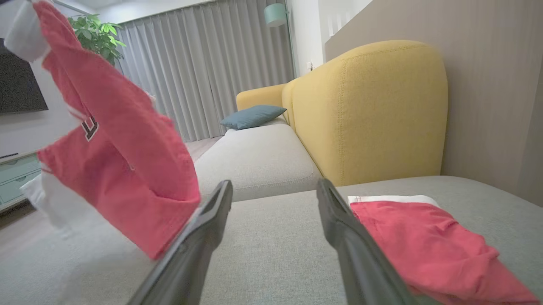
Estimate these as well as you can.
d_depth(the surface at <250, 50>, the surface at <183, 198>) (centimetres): 305.3
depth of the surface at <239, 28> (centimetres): 327.0
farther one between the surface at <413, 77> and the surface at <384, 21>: surface at <384, 21>
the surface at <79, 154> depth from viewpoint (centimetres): 29.7
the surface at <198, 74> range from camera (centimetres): 347.9
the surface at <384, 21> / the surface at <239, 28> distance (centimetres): 314.5
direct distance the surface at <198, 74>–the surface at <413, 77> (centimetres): 364.2
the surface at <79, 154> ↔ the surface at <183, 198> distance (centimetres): 16.4
